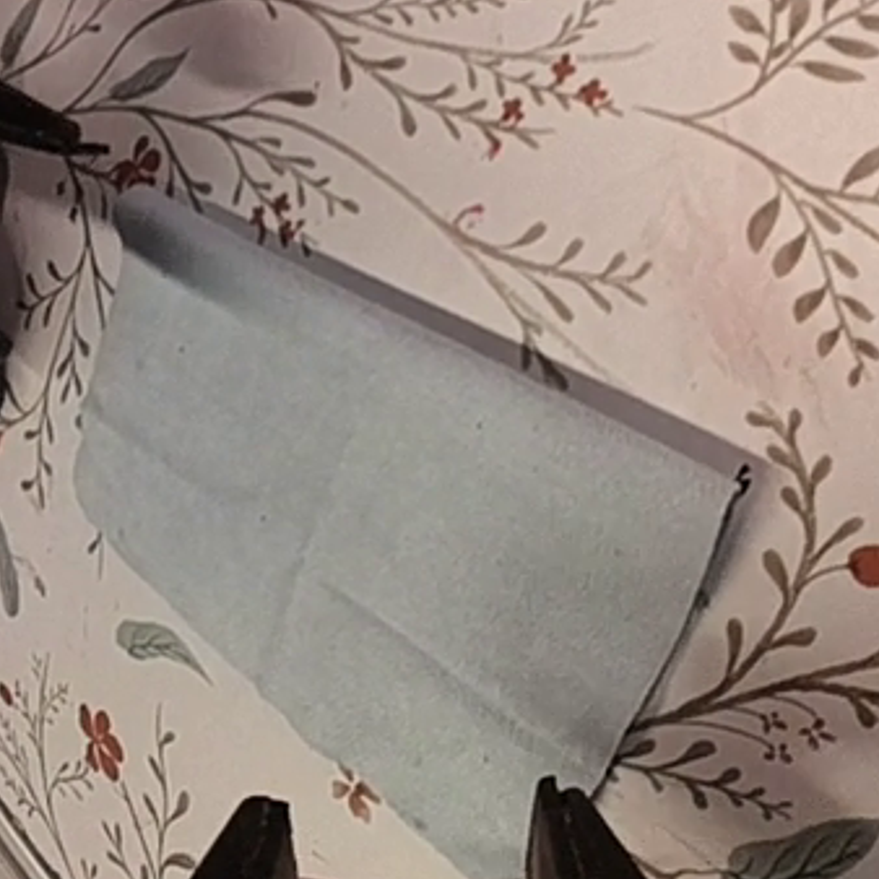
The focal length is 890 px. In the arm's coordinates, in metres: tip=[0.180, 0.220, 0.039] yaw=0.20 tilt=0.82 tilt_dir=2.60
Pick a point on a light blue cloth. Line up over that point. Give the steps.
Light blue cloth: at (443, 563)
Where the gripper would land: (551, 751)
Gap right in the image ≈ -0.018 m
Gap up in the image ≈ 0.027 m
Image right, in the arm's axes = (cos(yaw), sin(yaw)) = (cos(0.20), sin(0.20)) = (0.980, 0.199)
Image up, in the arm's axes = (-sin(yaw), cos(yaw)) = (-0.199, 0.980)
Move = gap right × image right + gap up × image up = -0.018 × (0.980, 0.199) + 0.027 × (-0.199, 0.980) = (-0.023, 0.023) m
Target = tip + move = (0.180, 0.220) + (-0.023, 0.023) = (0.157, 0.243) m
Distance to move = √((-0.023)² + 0.023²) = 0.033 m
Lined up before moving (within 0.02 m)? 0.033 ≥ 0.02, so no
